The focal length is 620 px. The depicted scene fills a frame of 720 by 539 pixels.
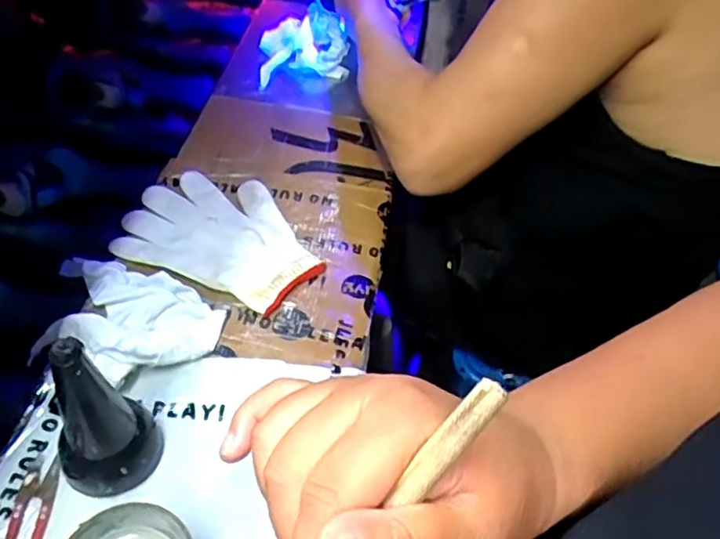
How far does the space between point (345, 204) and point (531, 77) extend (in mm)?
223

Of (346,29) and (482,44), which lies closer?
(482,44)

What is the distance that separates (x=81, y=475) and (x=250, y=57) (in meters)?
0.597

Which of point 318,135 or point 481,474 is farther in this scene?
point 318,135

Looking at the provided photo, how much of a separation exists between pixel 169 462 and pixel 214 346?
10.5cm

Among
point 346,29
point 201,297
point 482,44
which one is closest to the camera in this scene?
point 482,44

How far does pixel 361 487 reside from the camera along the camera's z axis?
0.195m

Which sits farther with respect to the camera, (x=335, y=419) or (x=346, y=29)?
(x=346, y=29)

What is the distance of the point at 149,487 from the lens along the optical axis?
455 millimetres

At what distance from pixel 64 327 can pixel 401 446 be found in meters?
0.410

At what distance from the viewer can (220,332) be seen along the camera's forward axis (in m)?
0.541

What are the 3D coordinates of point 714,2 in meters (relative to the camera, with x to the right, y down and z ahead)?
(0.305, -0.230, 0.536)

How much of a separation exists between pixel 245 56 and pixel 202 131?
187 millimetres

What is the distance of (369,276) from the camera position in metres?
0.615

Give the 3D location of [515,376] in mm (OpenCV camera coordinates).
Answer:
(204, 140, 813)

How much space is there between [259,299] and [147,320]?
0.319 feet

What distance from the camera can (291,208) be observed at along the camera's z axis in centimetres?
64.5

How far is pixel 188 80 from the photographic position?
0.860 metres

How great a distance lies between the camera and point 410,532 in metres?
0.187

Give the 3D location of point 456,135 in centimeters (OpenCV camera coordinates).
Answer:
(8.6, -12.0, 55.4)

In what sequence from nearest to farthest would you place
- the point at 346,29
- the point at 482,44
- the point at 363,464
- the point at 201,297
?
the point at 363,464 < the point at 482,44 < the point at 201,297 < the point at 346,29

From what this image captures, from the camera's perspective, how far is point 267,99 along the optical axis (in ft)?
2.530

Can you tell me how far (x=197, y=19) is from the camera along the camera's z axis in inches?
41.33
